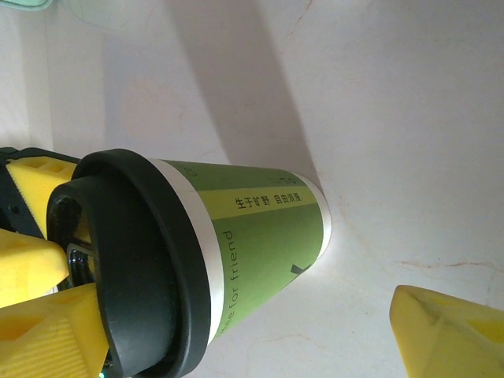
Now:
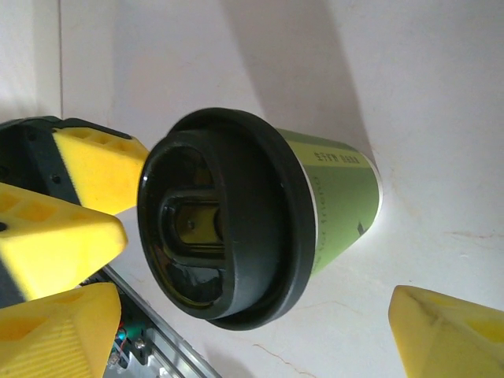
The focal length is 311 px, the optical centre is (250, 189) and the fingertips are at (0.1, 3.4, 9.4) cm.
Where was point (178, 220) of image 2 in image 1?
[88, 270]
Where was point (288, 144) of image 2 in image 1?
[181, 199]
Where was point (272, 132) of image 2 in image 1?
[158, 185]
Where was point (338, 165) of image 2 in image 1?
[265, 210]
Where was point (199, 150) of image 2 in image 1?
[80, 204]
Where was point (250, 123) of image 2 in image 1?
[135, 172]
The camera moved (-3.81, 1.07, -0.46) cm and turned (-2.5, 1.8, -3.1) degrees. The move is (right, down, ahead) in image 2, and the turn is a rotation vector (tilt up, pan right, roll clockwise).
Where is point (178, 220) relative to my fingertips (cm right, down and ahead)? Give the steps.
Same point in image 1: (88, 270)
Lens distortion: small
With the camera's turn undone = (88, 270) rotated by (2.5, -1.8, 3.1) degrees = (73, 248)
Shift in x = 73 − 178 = -105 px
Pixels from centre = 73 − 250 = -177 px
Depth = (focal length × move right − pixels from centre × move ahead) / shift = (311 × (-3.81) − (-177) × (-0.46)) / (-105) = (-1184.91 − 81.42) / (-105) = -1266.33 / (-105) = 12.1 cm
Right of the camera = (x − centre x) × depth / focal length = (178 − 250) × 12.1 / 311 = -2.8 cm
Down from the camera = (y − centre y) × depth / focal length = (220 − 189) × 12.1 / 311 = 1.2 cm
Offset = (right, down, depth) − fingertips = (-2.8, 1.2, 12.1) − (0.1, 3.4, 9.4) = (-2.9, -2.2, 2.7) cm
Between the fingers? no
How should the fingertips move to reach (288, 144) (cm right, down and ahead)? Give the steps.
Same point in image 1: (181, 199)
Lens distortion: small
With the camera's turn undone = (181, 199) rotated by (2.5, -1.8, 3.1) degrees = (171, 181)
Shift in x = 171 − 288 = -117 px
Pixels from centre = 171 − 250 = -79 px
Depth = (focal length × move right − pixels from centre × move ahead) / shift = (311 × (-3.81) − (-79) × (-0.46)) / (-117) = (-1184.91 − 36.34) / (-117) = -1221.25 / (-117) = 10.4 cm
Right of the camera = (x − centre x) × depth / focal length = (288 − 250) × 10.4 / 311 = 1.3 cm
Down from the camera = (y − centre y) × depth / focal length = (144 − 189) × 10.4 / 311 = -1.5 cm
Offset = (right, down, depth) − fingertips = (1.3, -1.5, 10.4) − (0.1, 3.4, 9.4) = (1.2, -4.9, 1.0) cm
Between the fingers? no
